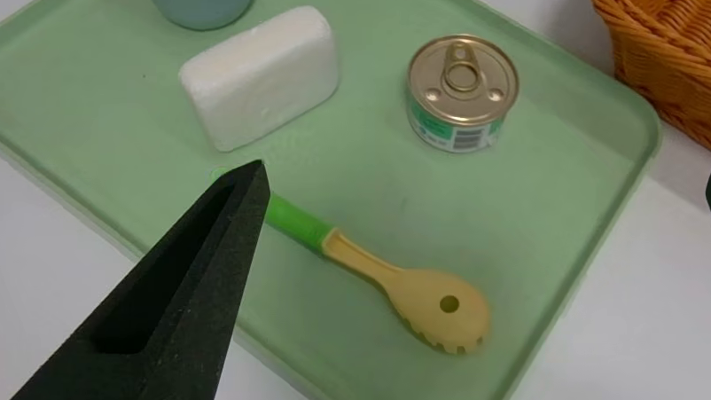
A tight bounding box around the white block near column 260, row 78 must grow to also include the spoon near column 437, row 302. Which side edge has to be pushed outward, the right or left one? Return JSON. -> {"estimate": "right"}
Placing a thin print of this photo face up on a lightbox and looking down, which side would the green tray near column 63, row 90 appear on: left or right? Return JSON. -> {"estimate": "left"}
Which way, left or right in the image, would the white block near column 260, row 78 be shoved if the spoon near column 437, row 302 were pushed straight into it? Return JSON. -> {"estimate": "left"}
